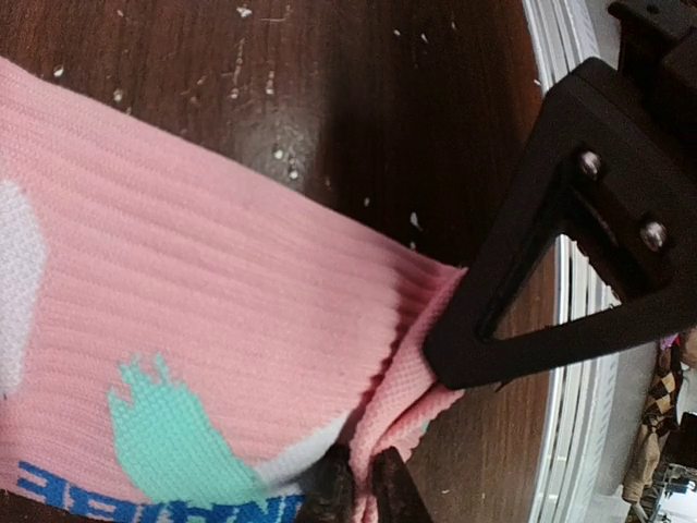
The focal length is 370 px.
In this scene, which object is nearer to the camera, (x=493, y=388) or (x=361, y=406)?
(x=361, y=406)

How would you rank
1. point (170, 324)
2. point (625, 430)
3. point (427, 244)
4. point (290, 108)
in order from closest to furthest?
point (170, 324), point (290, 108), point (427, 244), point (625, 430)

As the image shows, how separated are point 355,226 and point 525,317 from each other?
3.93 inches

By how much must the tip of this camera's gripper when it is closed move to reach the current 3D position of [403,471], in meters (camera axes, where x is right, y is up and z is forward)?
(0.010, 0.006, -0.016)

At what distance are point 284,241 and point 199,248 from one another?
0.063 feet

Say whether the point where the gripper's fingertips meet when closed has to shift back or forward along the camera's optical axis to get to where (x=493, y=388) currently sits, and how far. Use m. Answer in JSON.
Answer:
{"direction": "forward", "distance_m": 0.046}

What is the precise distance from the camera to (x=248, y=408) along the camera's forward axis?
0.070 meters

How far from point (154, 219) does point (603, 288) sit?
25.0 cm

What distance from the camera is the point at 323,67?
0.089 m

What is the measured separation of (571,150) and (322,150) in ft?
0.198

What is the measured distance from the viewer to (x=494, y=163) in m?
0.134

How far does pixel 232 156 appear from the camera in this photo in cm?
7.6

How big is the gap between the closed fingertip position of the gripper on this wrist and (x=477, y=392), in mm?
60

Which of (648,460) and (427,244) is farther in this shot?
(648,460)

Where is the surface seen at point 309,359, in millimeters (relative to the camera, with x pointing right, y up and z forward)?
(-11, -19, 80)

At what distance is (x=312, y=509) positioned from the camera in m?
0.063

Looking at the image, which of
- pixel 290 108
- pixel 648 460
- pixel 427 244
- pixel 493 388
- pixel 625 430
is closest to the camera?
pixel 290 108

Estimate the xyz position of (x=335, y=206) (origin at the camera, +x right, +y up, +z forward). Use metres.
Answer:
(-0.006, 0.017, 0.093)

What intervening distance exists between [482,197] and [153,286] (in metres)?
0.113

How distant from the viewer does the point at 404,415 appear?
87 millimetres

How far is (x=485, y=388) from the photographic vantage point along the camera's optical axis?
0.136m

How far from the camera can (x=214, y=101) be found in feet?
0.238

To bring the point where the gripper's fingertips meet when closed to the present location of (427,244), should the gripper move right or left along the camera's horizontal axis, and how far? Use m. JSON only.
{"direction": "right", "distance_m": 0.021}

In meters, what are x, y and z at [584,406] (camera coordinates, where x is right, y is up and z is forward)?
(0.158, -0.094, 0.211)

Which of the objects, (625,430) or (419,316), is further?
(625,430)

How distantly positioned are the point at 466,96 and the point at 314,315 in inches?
3.97

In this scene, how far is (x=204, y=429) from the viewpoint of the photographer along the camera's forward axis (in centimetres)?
6.4
